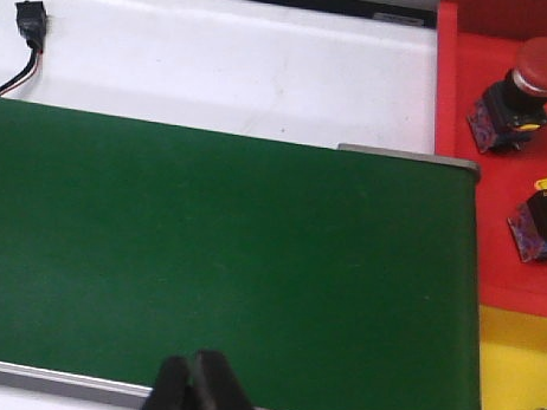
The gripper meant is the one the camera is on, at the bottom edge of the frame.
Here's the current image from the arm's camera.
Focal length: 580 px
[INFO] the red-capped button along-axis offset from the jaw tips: 261 millimeters
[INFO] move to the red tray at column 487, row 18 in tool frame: right 213 millimeters / up 74 millimeters / forward 368 millimeters
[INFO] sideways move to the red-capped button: right 201 millimeters
